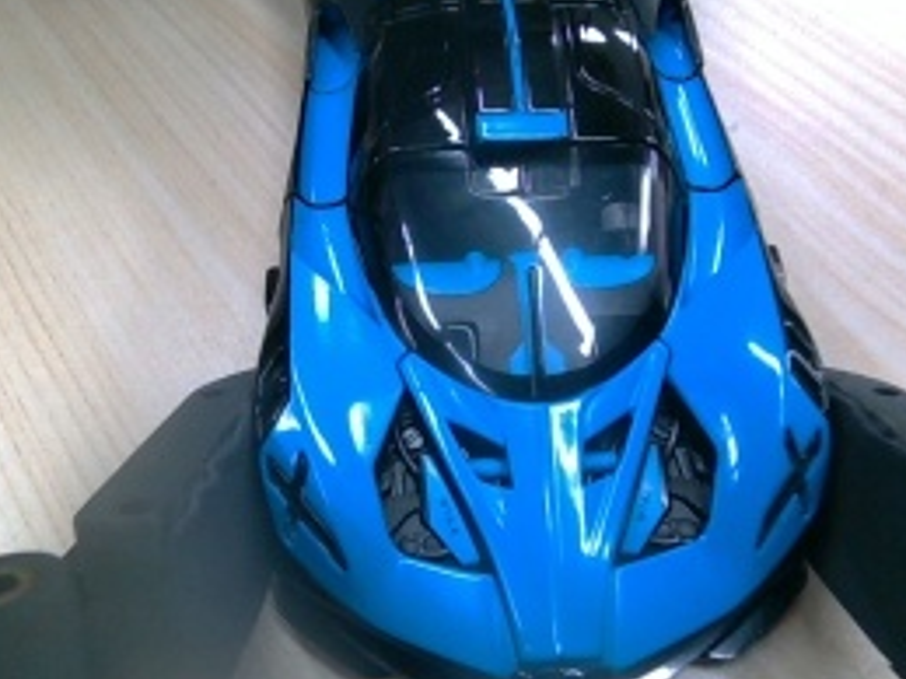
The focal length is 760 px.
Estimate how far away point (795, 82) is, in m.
0.150
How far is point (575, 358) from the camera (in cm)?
8.0
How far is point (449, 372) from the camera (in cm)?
8.0
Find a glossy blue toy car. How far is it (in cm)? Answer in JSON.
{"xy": [540, 425], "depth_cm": 7.7}
